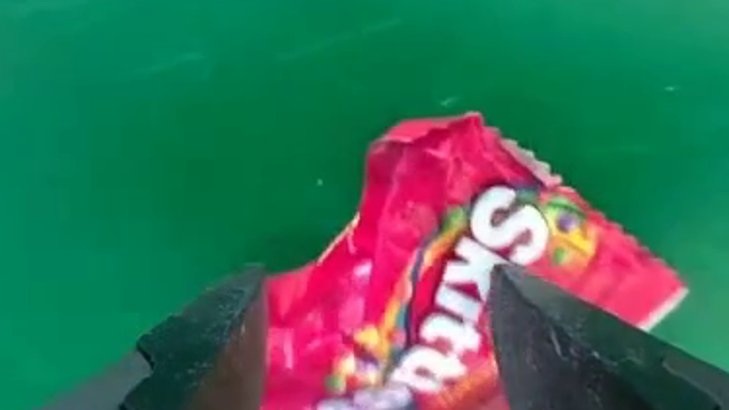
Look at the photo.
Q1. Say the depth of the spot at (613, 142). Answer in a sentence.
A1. Its depth is about 12 centimeters.

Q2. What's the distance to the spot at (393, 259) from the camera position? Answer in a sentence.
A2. It's roughly 11 centimeters from the lens.

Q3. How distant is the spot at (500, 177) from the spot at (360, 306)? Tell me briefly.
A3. Estimated: 3 centimeters.

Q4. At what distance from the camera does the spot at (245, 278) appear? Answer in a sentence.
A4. Its depth is about 10 centimeters.

